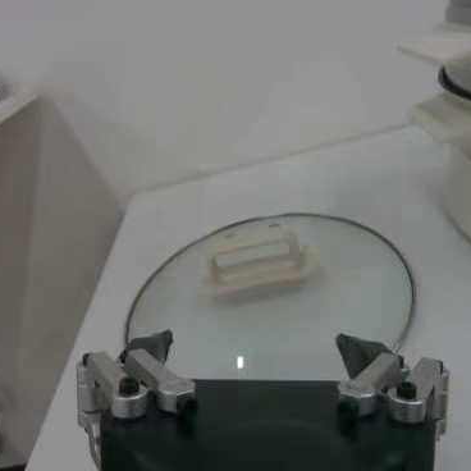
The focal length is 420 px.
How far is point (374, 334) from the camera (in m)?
0.346
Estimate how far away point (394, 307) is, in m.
0.363
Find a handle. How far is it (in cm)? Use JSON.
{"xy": [458, 127], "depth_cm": 32.5}
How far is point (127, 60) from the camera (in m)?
0.603
